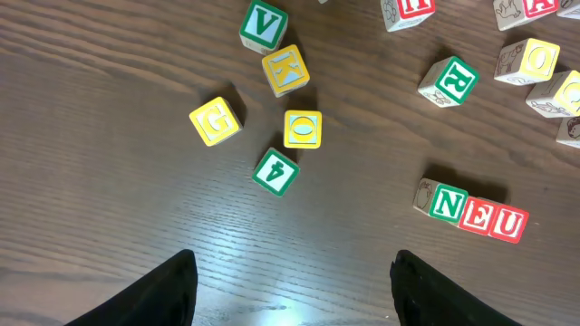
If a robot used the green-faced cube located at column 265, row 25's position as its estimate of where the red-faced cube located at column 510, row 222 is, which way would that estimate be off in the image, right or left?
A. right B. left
B
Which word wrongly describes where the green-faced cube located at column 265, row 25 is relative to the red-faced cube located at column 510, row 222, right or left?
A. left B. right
B
